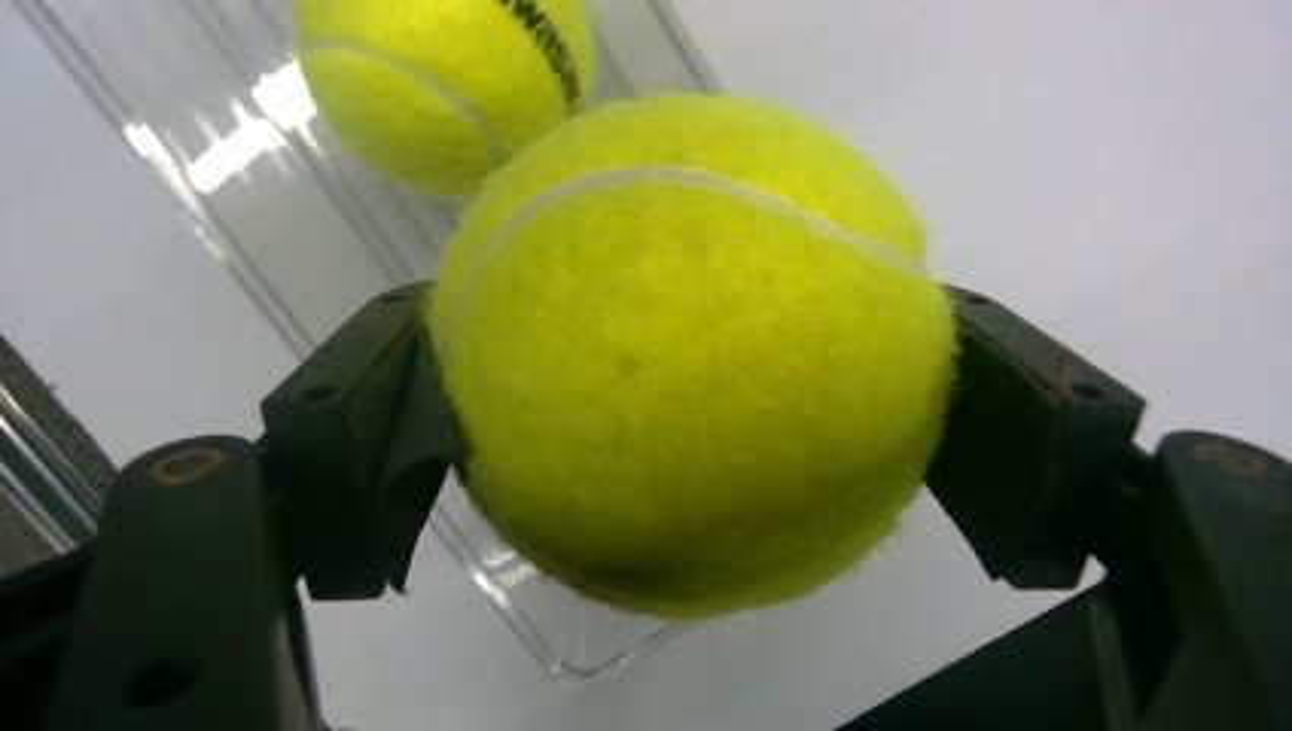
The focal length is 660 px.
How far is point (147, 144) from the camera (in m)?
0.187
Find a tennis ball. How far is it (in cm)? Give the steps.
Location: (446, 80)
Opposite edges: (315, 97), (583, 97)
Size in the image = 583 - 315 = 268 px
True size ≈ 5.6 cm
Depth = focal length · true size / size in the image = 660 · 5.6 / 268 = 13.8 cm
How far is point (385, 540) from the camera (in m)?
0.080
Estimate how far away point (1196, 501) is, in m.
0.062
